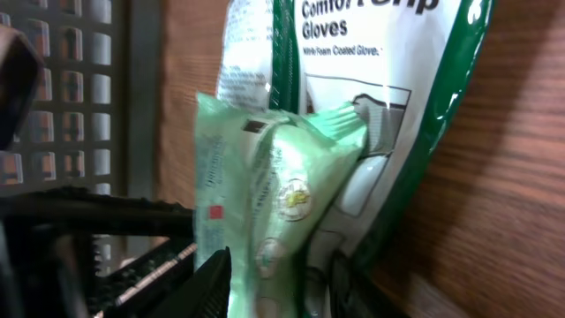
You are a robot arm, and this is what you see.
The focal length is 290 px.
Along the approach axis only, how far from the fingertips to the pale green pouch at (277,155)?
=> 0.9 centimeters
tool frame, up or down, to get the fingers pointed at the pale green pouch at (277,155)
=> up
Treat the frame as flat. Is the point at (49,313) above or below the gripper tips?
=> below
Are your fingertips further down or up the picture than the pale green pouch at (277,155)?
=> down
